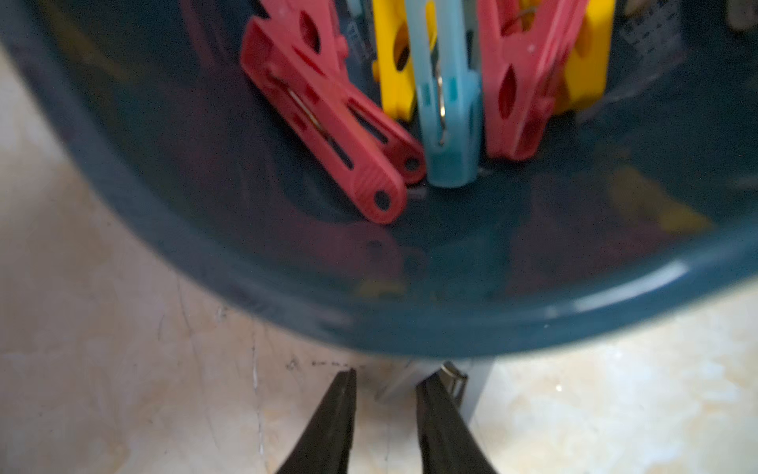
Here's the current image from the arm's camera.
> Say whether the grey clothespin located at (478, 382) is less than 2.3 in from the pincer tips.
Yes
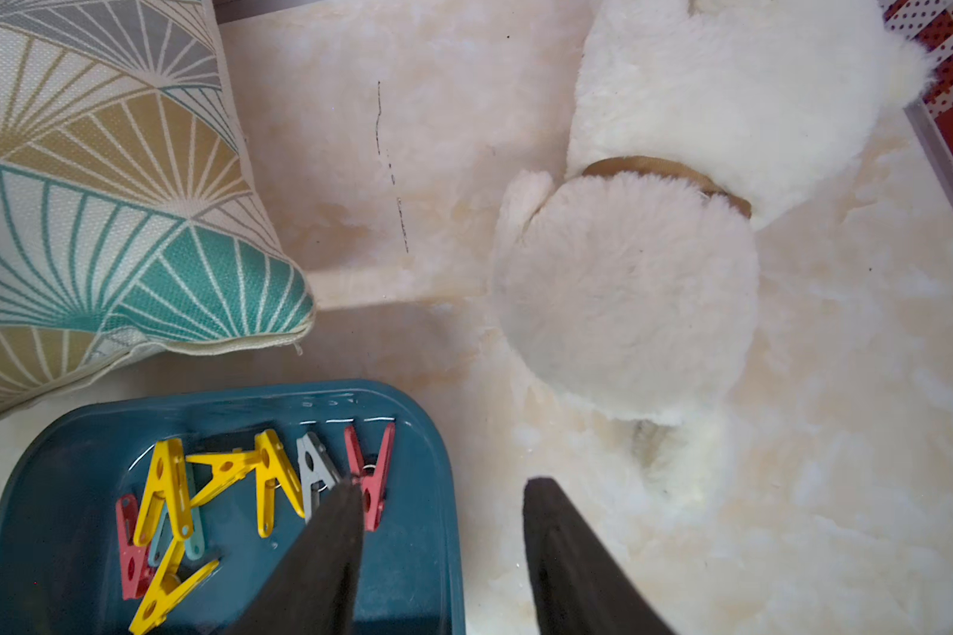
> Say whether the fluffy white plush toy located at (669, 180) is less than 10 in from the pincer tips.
Yes
